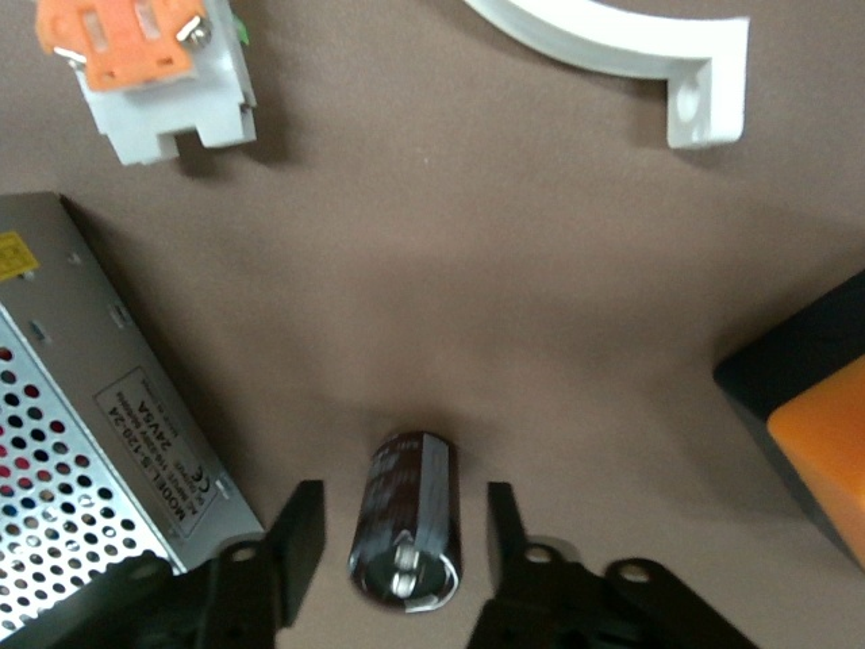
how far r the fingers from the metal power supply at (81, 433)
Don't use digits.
Four inches
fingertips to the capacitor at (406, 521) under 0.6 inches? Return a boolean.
False
